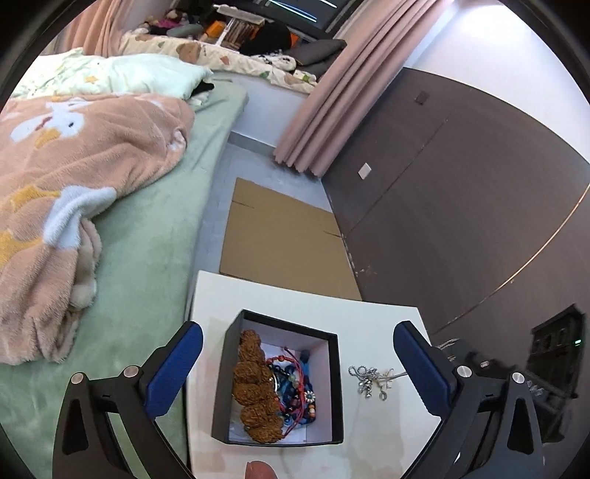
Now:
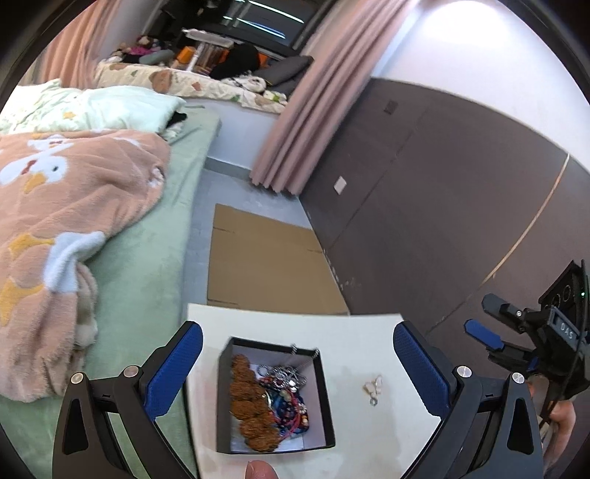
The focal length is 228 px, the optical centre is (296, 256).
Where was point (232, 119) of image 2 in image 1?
[259, 94]
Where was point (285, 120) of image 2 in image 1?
[314, 101]
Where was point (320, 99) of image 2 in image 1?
[351, 83]
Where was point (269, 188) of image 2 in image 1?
[292, 167]
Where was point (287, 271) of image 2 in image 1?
[303, 252]
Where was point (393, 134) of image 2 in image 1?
[423, 125]
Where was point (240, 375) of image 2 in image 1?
[248, 353]
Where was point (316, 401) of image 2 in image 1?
[327, 390]
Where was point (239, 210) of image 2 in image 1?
[260, 186]
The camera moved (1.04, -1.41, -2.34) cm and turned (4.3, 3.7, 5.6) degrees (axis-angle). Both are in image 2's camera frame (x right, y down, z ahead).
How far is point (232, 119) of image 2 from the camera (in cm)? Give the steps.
Same point in image 1: (259, 94)
Lens distortion: too large to triangulate
Estimated depth ≈ 132.6 cm
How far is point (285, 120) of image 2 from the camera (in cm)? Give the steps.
Same point in image 1: (314, 101)
Lens distortion: too large to triangulate
Estimated depth ≈ 128.5 cm
